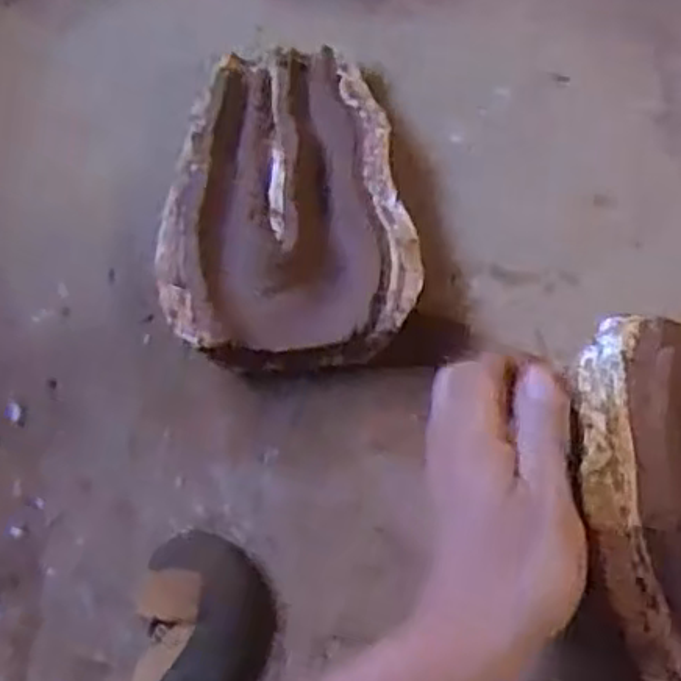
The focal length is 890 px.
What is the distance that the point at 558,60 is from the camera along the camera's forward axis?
0.932m

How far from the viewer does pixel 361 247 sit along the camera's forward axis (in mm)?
819

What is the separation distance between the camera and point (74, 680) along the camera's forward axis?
733 mm

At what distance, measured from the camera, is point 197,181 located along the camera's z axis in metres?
0.835

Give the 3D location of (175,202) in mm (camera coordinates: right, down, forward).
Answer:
(-152, -128, 830)

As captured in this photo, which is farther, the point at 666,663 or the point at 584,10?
the point at 584,10

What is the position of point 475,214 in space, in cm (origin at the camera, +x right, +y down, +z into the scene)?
(13.1, -12.2, 86.2)

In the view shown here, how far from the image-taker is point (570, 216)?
865mm

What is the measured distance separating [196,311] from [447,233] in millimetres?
251

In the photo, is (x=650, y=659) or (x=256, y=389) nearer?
(x=650, y=659)

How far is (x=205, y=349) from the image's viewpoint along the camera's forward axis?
0.765 meters

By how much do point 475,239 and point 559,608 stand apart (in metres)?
0.544

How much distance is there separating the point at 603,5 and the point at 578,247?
29.9 centimetres

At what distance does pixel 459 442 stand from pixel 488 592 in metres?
0.072

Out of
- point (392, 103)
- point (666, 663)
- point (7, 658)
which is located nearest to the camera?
point (666, 663)

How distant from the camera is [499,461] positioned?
0.373m

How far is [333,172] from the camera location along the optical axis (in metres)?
0.835

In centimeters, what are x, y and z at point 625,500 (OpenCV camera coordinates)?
(13.0, 7.3, 40.3)

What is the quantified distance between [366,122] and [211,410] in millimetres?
307

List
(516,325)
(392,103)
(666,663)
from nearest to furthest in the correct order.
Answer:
(666,663)
(516,325)
(392,103)

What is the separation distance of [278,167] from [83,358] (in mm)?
253

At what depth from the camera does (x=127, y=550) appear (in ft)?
2.482

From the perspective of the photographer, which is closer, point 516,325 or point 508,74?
point 516,325
